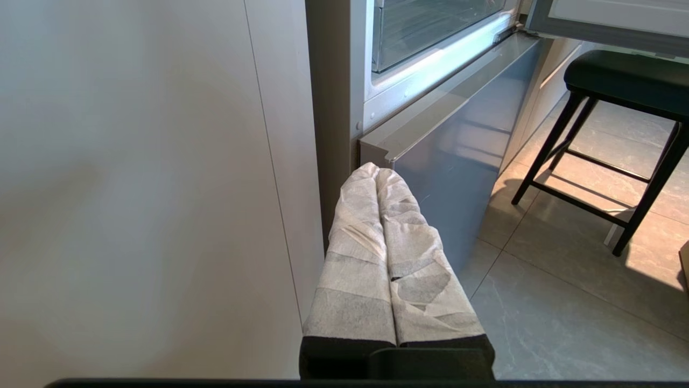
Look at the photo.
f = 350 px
Checking: how far is pixel x=125, y=347 from my camera right now? Report lengths in centimetres. Round it.
Approx. 31 cm.
What depth does the camera see the beige cabinet panel at x=134, y=188 at? Report lengths in centimetres. Round it.
Approx. 26 cm.
Tell me how far into the scene pixel x=155, y=365 sits, measured from the camera. Report lengths in centimetres. Round it.
Approx. 35 cm.
Please report the distance between the lens and pixel x=33, y=241. Report lengths in centimetres. Round it.
Approx. 22 cm.
